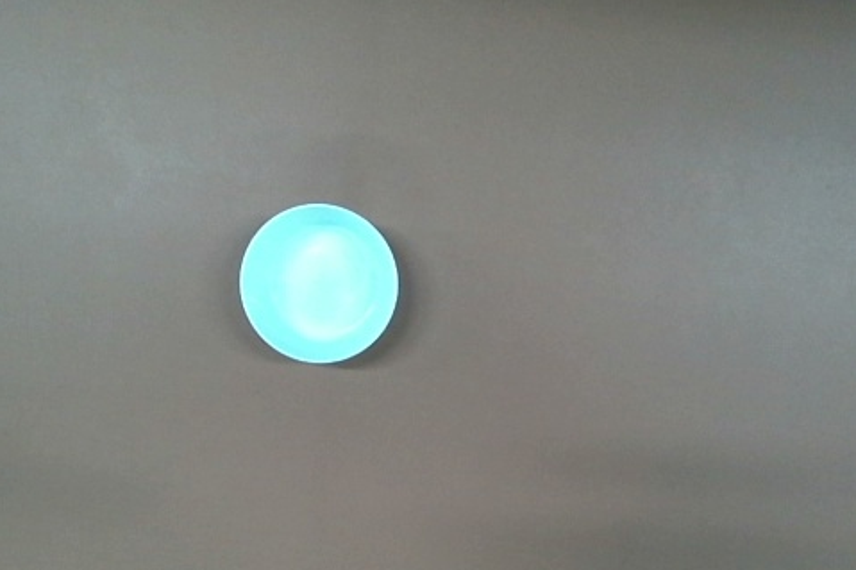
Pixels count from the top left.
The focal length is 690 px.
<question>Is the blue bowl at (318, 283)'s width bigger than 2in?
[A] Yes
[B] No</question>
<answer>A</answer>
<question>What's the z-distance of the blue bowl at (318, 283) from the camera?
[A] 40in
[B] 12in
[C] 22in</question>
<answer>C</answer>
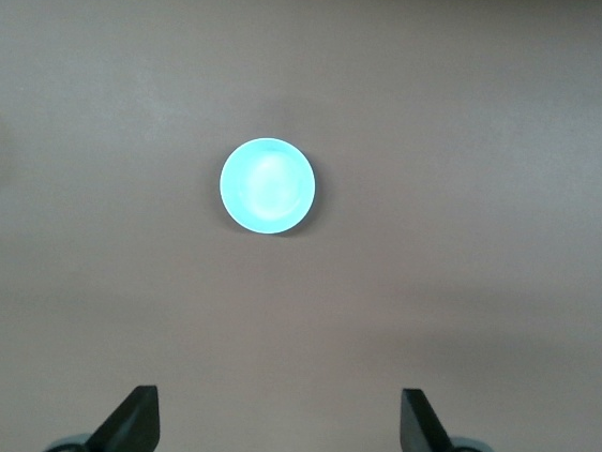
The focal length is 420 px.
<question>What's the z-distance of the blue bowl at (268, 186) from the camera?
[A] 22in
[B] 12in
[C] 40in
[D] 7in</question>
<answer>A</answer>
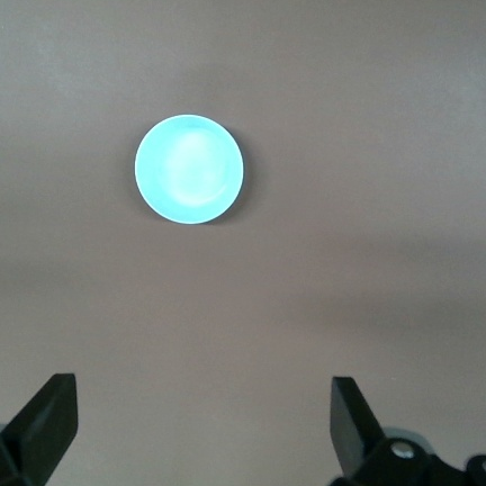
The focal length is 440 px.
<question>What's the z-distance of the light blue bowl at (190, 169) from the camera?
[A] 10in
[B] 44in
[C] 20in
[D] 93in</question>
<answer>C</answer>
